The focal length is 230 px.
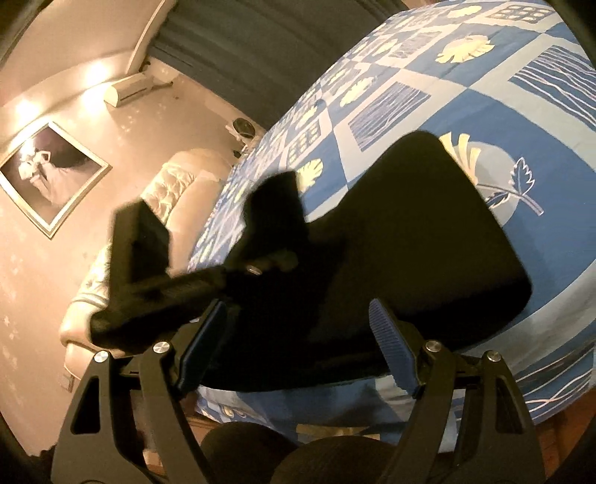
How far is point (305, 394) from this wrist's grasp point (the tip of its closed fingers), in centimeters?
12.1

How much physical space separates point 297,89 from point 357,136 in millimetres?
2709

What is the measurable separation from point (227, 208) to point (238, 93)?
2.318 metres

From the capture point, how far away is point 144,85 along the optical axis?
1.954 m

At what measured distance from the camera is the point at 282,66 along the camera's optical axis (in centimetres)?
223.6

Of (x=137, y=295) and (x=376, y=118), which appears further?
(x=376, y=118)

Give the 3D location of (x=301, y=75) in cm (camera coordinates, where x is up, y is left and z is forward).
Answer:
(204.2, -3.8, 230.8)

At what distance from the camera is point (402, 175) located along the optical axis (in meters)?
0.155

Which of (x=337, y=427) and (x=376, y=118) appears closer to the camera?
(x=337, y=427)

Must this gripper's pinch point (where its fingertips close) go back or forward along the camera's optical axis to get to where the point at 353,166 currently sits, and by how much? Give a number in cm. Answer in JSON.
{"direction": "forward", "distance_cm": 19.4}

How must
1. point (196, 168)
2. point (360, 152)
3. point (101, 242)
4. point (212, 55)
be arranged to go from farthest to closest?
point (212, 55)
point (196, 168)
point (101, 242)
point (360, 152)

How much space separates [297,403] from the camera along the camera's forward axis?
0.605 ft

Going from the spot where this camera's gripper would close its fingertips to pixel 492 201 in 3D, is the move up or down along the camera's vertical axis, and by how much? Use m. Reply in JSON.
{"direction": "up", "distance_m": 0.065}

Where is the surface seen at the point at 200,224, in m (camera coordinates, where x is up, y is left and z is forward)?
(0.107, 0.657, 1.441)

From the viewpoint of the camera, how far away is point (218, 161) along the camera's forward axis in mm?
1864

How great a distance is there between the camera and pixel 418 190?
0.462 ft

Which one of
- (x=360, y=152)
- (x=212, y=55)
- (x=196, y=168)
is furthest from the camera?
(x=212, y=55)

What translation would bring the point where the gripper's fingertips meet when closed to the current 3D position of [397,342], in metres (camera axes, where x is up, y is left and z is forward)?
(-0.003, -0.038, -0.052)

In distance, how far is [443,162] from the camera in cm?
13.3

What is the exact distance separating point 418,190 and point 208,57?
3326 millimetres

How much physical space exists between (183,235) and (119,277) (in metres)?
1.344

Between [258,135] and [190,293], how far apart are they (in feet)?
9.752

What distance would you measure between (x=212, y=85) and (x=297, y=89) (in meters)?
1.175

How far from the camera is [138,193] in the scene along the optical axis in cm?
154.2

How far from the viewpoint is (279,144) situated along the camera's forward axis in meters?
0.920

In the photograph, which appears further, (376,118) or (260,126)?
(260,126)

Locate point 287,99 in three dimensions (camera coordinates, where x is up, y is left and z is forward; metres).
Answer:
(1.817, 0.143, 2.563)
